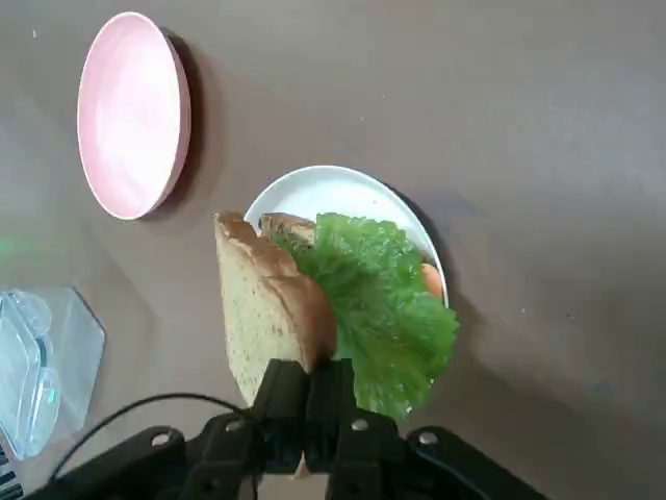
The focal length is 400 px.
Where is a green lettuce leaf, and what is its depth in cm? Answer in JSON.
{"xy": [396, 328], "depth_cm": 22.0}
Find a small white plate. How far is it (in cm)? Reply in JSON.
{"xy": [308, 192], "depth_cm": 29.2}
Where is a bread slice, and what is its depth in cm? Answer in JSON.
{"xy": [278, 313], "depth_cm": 15.0}
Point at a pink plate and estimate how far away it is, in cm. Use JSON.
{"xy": [132, 119], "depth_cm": 43.0}
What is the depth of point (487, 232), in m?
0.231
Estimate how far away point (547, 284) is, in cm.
21.5
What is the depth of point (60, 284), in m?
0.590
